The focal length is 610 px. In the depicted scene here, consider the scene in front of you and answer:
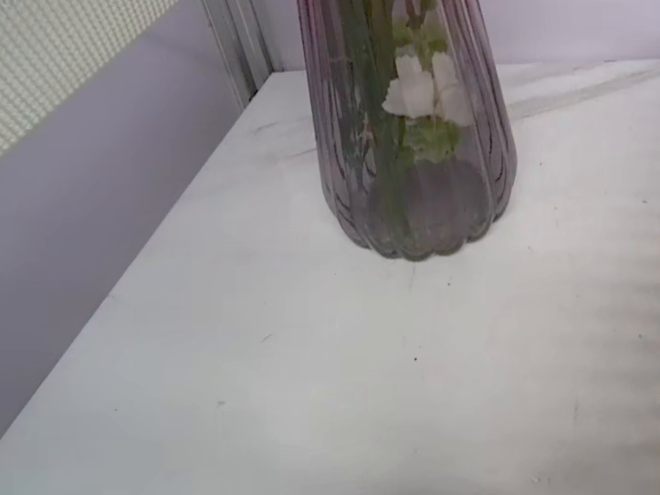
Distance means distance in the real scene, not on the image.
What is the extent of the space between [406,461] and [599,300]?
108mm

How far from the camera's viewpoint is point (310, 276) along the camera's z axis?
1.070ft

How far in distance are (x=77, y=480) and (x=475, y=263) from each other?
7.80 inches

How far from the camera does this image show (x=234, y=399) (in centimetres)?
28.4

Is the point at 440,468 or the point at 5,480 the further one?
the point at 5,480

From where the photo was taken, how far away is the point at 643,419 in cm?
21.7

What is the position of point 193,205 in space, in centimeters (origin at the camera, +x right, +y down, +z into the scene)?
(-8.1, -2.5, 40.1)

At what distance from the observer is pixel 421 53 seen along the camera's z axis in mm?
252

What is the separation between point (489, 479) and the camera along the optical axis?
0.220 metres

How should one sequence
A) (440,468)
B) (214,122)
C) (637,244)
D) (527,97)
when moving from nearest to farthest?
(440,468) < (637,244) < (527,97) < (214,122)

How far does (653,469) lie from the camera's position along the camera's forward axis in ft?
0.668

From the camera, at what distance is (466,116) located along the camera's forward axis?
0.268 metres

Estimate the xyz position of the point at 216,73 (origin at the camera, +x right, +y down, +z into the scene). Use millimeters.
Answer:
(-81, -123, 483)

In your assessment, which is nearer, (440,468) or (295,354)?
(440,468)

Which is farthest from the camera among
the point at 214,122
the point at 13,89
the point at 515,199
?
the point at 214,122

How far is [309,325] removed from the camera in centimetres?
30.2

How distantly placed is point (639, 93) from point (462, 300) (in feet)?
0.610

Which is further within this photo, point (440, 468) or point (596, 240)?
point (596, 240)

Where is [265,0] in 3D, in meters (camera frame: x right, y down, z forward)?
(-0.047, -0.184, 0.502)

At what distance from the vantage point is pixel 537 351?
25.2 cm

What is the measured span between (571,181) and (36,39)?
25.2 centimetres

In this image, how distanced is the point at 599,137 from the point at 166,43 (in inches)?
11.46

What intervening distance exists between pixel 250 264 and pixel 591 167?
0.194 m
